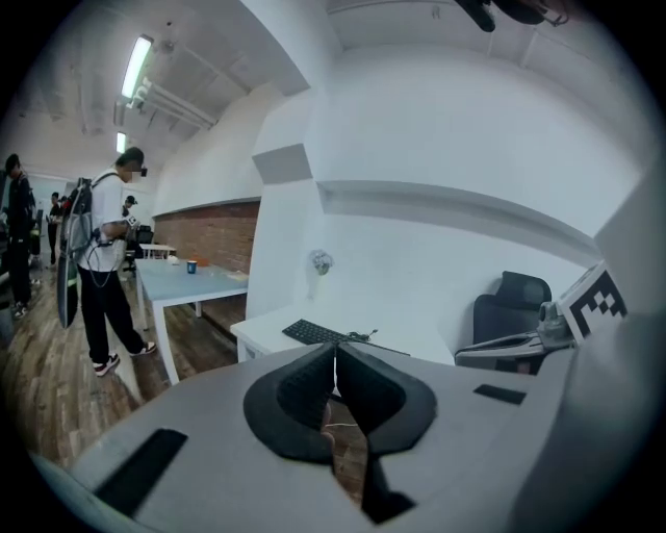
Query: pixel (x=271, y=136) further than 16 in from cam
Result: yes
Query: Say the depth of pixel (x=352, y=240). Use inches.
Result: about 37.8 in
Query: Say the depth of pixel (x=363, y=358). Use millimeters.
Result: about 83 mm
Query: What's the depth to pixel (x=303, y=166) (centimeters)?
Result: about 80.5 cm
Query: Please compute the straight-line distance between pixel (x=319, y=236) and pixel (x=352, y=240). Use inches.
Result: about 8.6 in
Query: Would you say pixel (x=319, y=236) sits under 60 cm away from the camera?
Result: no
